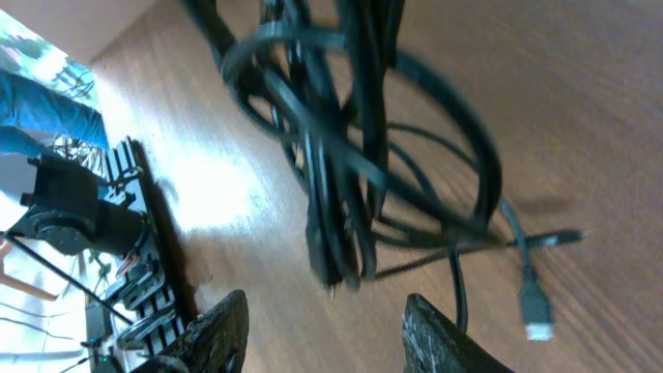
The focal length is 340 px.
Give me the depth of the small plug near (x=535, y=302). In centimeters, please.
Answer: ~28.1 centimeters.
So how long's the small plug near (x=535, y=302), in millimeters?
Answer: ~58 millimeters.
